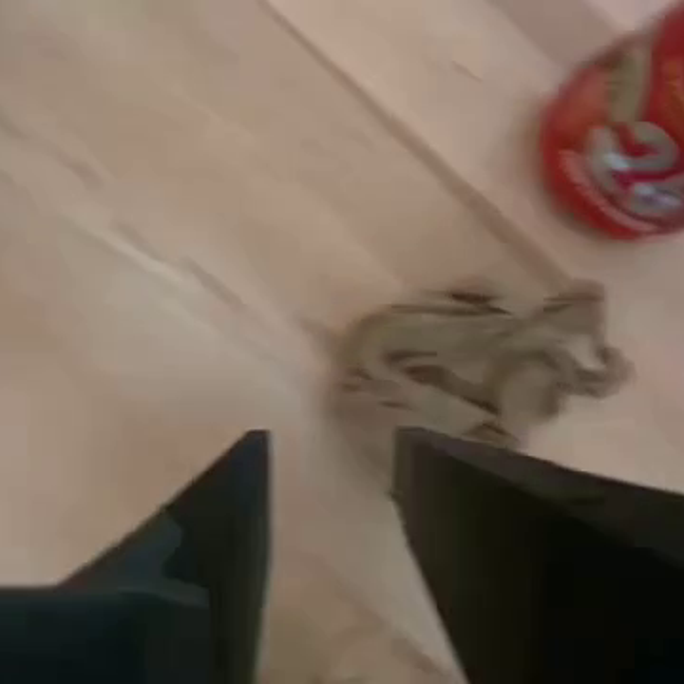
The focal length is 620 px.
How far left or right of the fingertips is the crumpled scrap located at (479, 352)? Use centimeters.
Right: 5.8 cm.
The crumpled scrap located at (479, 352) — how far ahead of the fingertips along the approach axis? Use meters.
0.093 m.
